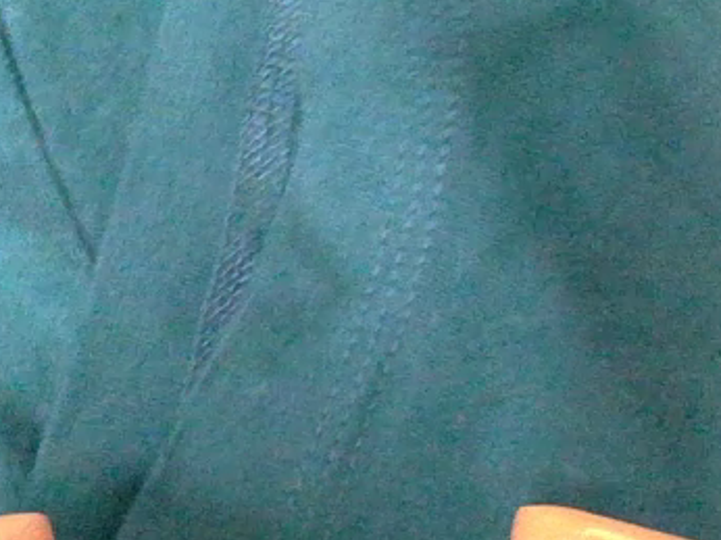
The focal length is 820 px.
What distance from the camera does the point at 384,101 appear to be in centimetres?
11.6

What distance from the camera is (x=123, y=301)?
0.107 meters

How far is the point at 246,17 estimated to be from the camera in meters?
0.119

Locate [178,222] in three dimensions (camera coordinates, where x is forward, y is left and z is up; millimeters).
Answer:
(111, 25, 7)

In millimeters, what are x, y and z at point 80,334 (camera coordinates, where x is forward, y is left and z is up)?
(105, 37, -9)

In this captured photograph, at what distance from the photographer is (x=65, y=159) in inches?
4.46

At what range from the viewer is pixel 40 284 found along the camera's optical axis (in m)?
0.106

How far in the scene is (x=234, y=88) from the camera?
116 mm

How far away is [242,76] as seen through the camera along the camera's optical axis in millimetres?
117

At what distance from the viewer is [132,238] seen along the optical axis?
110 millimetres

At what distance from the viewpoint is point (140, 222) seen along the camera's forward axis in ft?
0.362
